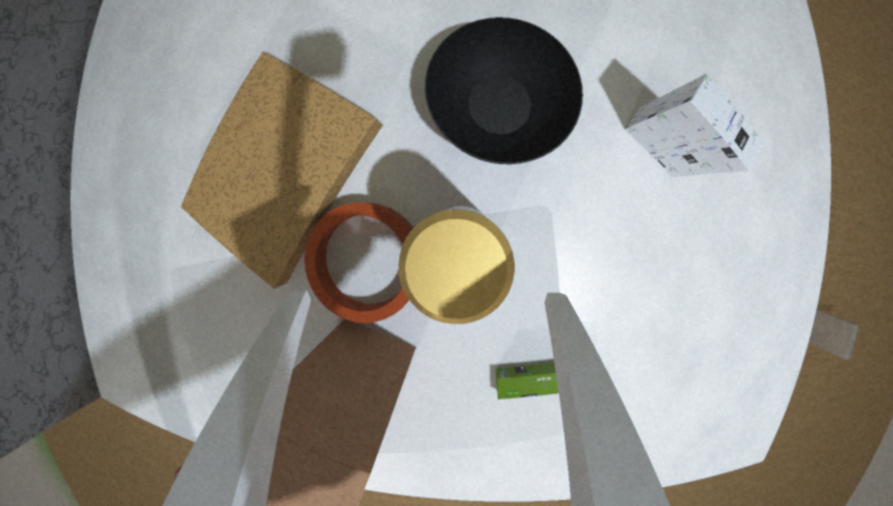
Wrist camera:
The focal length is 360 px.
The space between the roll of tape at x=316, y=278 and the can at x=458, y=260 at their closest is 0.006 metres.
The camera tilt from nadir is 9 deg.
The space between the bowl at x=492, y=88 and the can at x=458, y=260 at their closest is 0.033 metres.
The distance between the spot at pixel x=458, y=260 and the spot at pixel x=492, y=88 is 0.178 metres.
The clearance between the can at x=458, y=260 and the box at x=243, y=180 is 0.080 metres.
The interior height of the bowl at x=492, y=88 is 0.047 metres.
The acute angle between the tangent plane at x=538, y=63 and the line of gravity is 38 deg.
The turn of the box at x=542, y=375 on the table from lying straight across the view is 5 deg.
